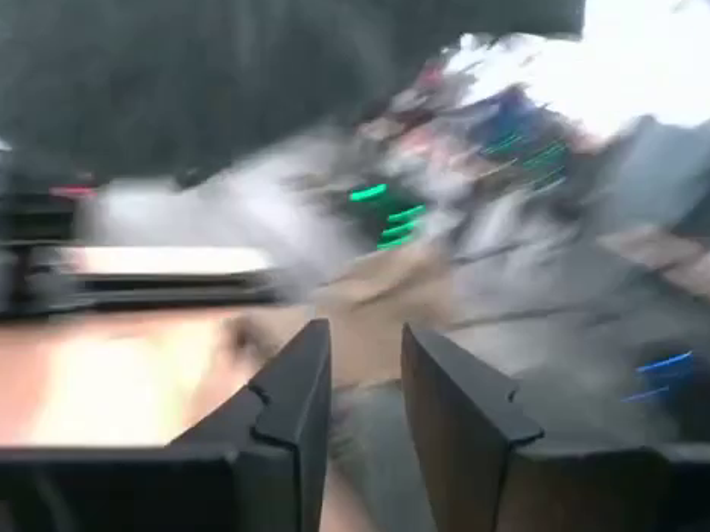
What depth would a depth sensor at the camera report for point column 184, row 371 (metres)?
About 0.575 m.
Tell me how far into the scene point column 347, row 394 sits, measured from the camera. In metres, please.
About 0.359 m.
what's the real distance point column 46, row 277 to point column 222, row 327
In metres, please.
About 0.230 m.
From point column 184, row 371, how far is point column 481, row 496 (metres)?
About 0.558 m.
